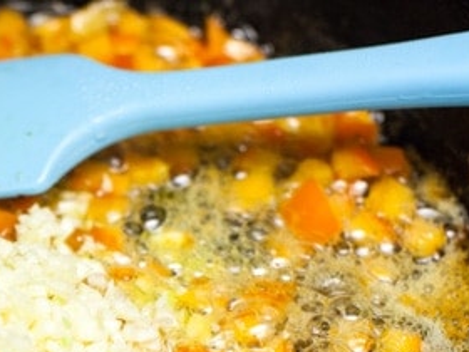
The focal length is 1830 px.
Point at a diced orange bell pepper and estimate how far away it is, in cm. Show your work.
Position in the image: (310, 213)
Opposite edges: (295, 190), (330, 242)
Apparent size = sqrt((330 - 295)^2 + (242 - 190)^2) = 63 px
Physical size: about 1.5 cm
Distance = focal length * physical size / apparent size = 1830 * 1.5 / 63 = 43.6 cm
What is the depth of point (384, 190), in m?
0.456
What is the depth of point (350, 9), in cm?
48.6
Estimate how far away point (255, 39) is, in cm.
50.5
